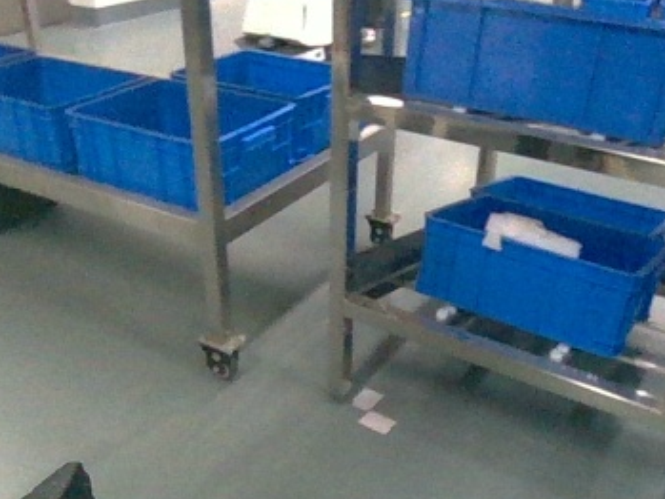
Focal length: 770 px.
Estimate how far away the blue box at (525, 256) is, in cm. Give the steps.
True span ~ 43.3 cm
Endpoints: (428, 232), (655, 289)
Span in pixels = sqrt((655 - 428)**2 + (289 - 232)**2) = 234 px
Distance = focal length * true span / span in pixels = 770 * 43.3 / 234 = 142.5 cm
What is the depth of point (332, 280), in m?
1.54
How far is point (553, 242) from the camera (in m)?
1.41
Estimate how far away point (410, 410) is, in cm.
168.9
